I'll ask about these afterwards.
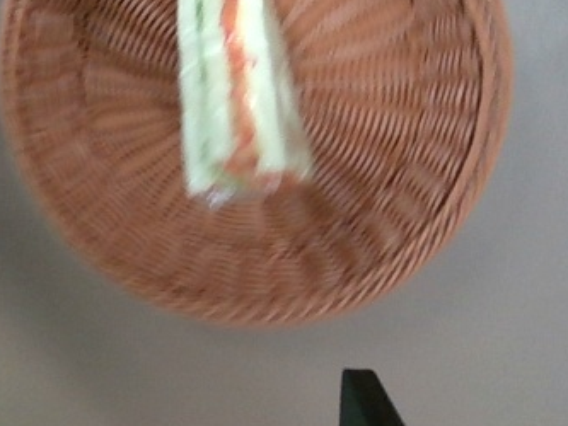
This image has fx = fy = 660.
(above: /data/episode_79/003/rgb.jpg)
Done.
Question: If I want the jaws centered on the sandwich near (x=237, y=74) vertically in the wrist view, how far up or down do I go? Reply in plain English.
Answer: The sandwich near (x=237, y=74) is 6.9 centimeters up.

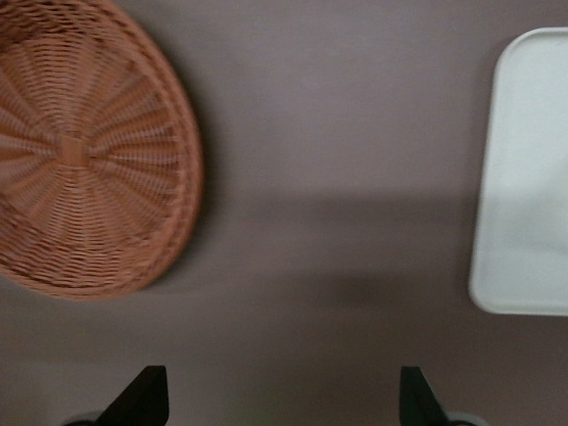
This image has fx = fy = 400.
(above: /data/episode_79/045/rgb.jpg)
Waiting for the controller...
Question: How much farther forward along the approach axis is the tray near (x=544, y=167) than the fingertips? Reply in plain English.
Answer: Around 22.2 centimeters forward.

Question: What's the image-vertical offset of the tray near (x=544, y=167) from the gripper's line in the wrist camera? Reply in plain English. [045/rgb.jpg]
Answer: Looks like 8.9 centimeters up.

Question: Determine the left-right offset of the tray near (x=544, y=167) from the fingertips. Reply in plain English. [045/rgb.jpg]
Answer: It comes to 22.7 centimeters to the right.

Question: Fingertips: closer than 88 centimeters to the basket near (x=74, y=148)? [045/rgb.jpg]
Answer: yes

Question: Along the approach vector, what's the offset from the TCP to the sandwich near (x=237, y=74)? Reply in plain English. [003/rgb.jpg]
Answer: About 18.0 centimeters.

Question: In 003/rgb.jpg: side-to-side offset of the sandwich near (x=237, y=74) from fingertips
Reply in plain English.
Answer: Something like 3.2 centimeters to the right.

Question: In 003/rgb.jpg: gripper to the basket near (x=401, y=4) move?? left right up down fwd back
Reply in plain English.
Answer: To get to the basket near (x=401, y=4): 13.0 centimeters to the right, 10.8 centimeters up and 24.1 centimeters forward.

